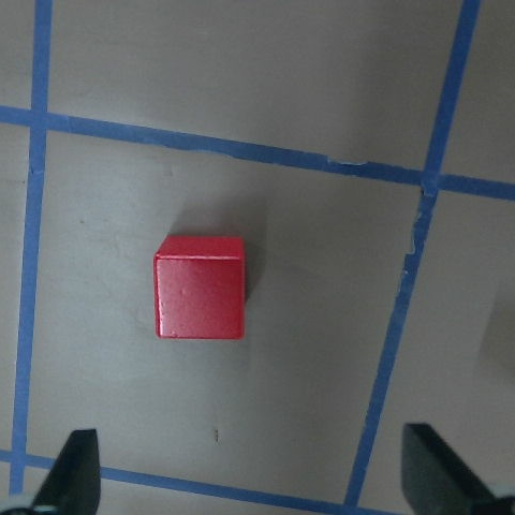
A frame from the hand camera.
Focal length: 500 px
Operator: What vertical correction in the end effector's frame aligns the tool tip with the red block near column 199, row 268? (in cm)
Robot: Shift 4.0 cm up.
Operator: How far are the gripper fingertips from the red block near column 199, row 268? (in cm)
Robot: About 11.9 cm straight-line.
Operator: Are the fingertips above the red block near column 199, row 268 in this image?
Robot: No.
